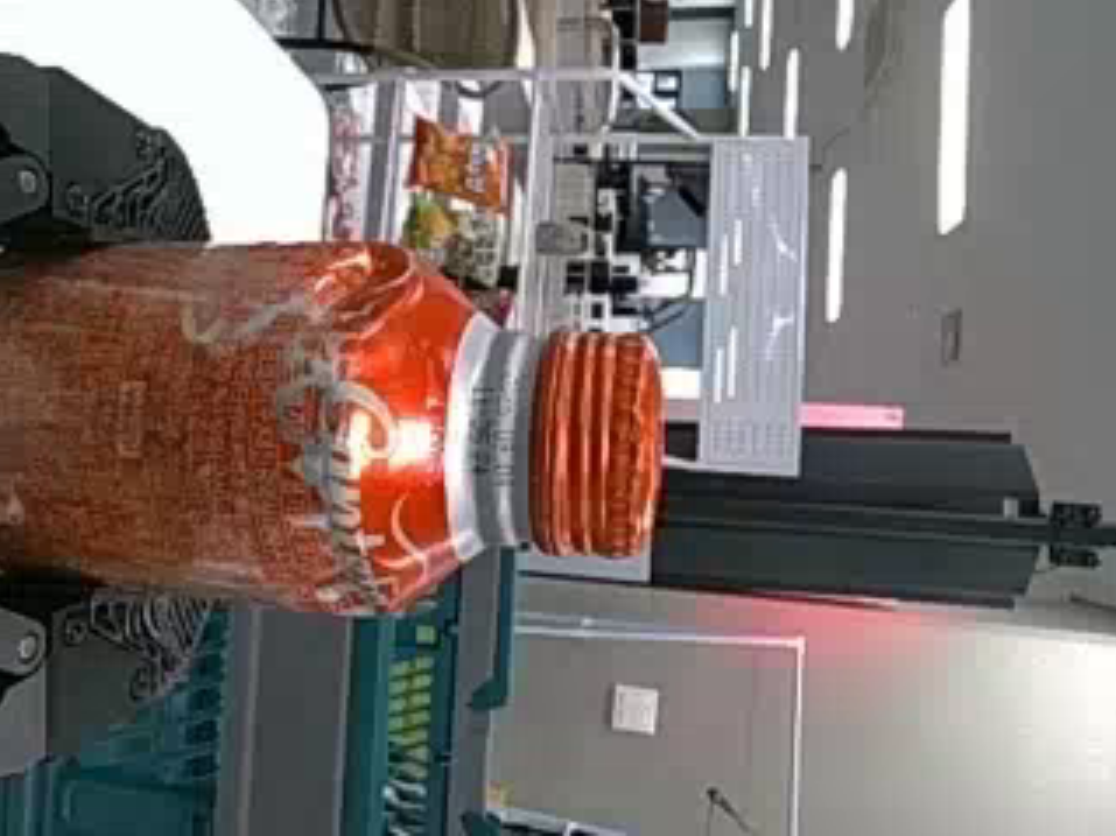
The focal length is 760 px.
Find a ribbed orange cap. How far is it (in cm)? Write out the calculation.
Position in the image: (596, 411)
Endpoints: (533, 444), (662, 444)
Apparent span = 662 - 533 = 129 px
True span ≈ 2.3 cm
Distance from the camera = focal length × true span / apparent span = 760 × 2.3 / 129 = 13.6 cm
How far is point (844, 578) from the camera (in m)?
1.494
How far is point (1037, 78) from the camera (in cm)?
338.5
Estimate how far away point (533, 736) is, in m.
2.243
